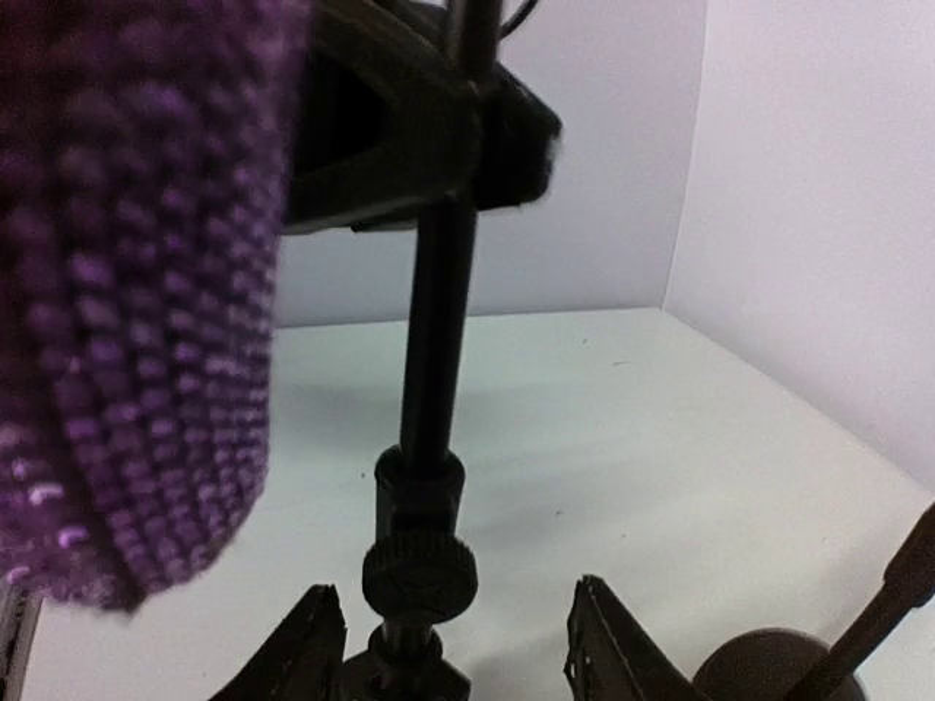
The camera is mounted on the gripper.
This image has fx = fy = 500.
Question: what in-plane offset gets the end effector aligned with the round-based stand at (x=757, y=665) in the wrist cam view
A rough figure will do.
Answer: Correction is 157mm to the right and 144mm down.

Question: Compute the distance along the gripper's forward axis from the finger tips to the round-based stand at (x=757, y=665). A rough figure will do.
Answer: 38mm from the fingertips.

